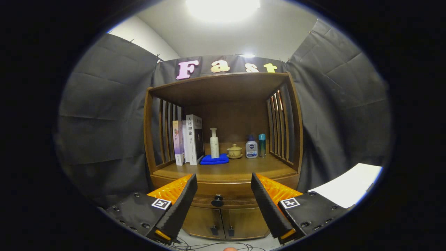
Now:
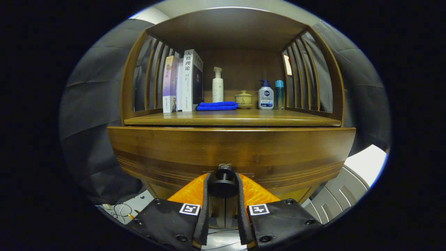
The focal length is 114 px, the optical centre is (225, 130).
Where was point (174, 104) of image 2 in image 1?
[183, 158]
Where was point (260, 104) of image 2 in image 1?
[247, 154]
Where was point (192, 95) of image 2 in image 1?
[196, 152]
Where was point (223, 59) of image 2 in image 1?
[217, 113]
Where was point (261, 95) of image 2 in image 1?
[247, 148]
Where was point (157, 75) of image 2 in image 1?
[167, 134]
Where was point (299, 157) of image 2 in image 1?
hidden
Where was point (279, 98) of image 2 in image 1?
[262, 148]
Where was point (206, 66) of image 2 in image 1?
[204, 121]
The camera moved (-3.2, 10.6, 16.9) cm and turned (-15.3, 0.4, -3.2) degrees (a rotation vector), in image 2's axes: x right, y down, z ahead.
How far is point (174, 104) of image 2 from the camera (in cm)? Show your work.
Match in image 1: (183, 158)
Lens distortion: too large to triangulate
Estimated depth ≈ 35.3 cm
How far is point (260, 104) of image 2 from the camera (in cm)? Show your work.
Match in image 1: (247, 154)
Lens distortion: too large to triangulate
Estimated depth ≈ 42.0 cm
